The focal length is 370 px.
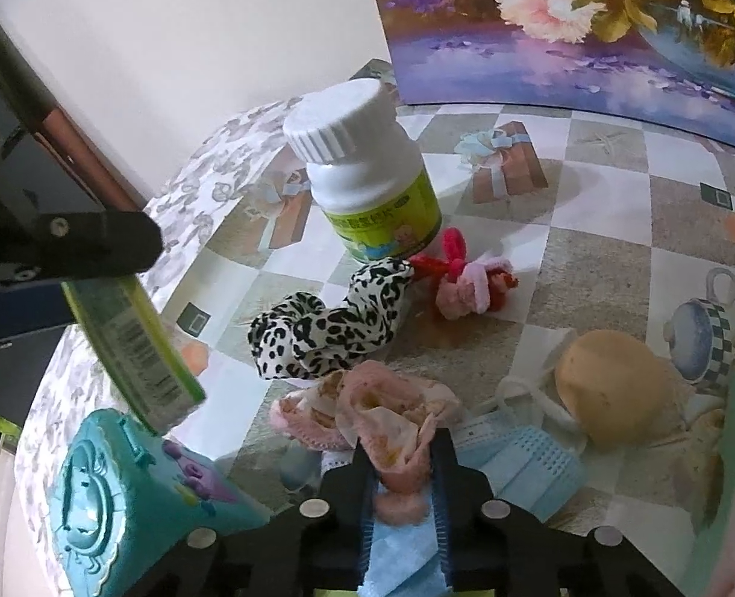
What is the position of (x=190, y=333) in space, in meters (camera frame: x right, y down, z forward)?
(-0.131, 0.023, 0.249)

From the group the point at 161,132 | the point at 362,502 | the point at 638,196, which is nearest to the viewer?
the point at 362,502

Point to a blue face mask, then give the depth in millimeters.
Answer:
(519, 460), 108 millimeters

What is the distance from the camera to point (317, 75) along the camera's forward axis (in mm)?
451

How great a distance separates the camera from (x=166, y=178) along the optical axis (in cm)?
94.4

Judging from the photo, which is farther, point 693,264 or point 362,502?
point 693,264

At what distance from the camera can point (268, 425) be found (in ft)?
0.620

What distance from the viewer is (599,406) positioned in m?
0.116

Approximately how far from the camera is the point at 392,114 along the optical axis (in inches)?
5.94

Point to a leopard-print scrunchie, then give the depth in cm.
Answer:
(327, 334), 15.4 cm

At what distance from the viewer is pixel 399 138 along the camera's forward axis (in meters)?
0.158

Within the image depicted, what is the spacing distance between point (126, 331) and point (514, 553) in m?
0.106

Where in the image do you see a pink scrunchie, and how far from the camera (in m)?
(386,431), 0.113 m

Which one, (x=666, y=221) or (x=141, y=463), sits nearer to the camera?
(x=141, y=463)

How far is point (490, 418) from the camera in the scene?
141 millimetres

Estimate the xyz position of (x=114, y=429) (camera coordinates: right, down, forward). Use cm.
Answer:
(-10.4, 4.9, 11.8)

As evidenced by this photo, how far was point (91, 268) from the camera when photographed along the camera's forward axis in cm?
7.7

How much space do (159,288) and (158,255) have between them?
0.882 feet

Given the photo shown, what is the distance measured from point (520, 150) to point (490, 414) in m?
0.192

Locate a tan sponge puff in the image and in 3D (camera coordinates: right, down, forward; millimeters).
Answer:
(619, 388), at (98, 33, 116)

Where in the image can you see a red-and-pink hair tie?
(466, 284)

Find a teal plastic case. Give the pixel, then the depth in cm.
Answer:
[102, 508], 9.1 cm

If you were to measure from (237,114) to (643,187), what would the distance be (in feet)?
2.001
